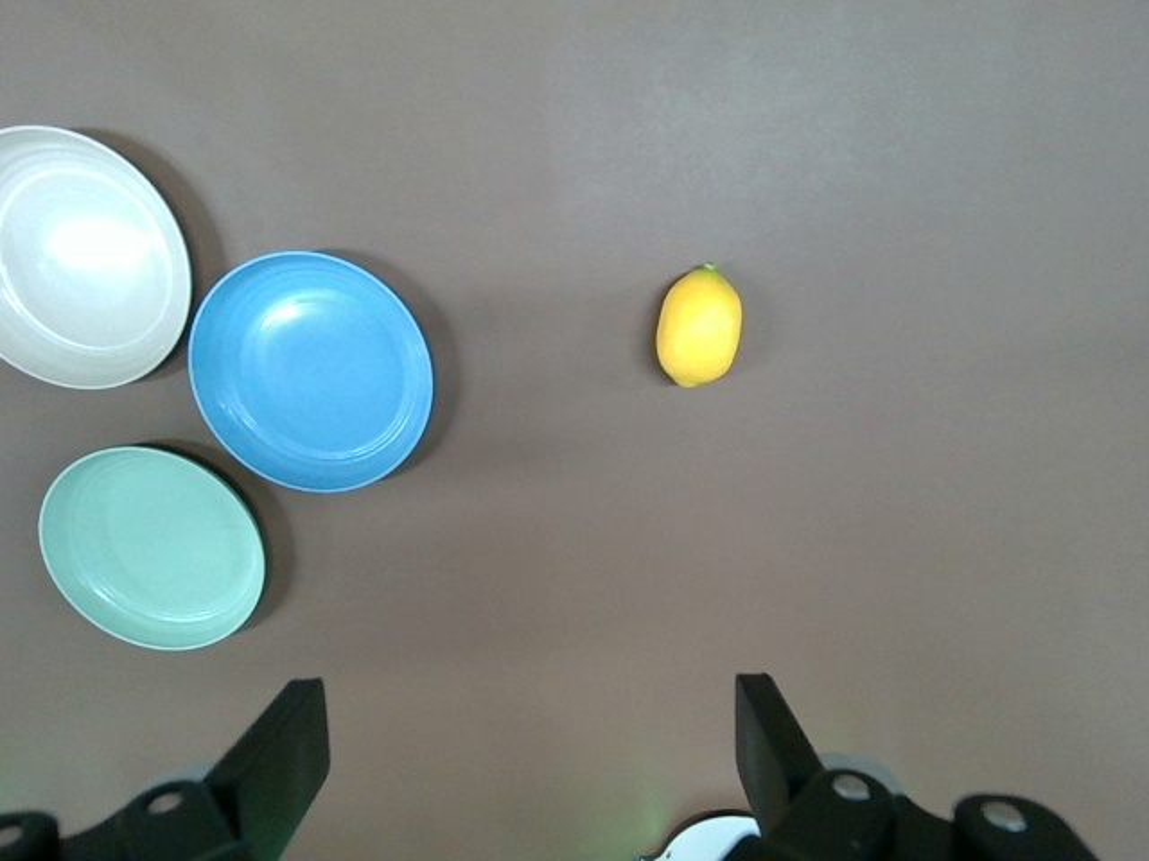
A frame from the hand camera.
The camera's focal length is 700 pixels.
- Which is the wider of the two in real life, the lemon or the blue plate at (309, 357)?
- the blue plate
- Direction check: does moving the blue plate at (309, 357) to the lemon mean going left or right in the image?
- right
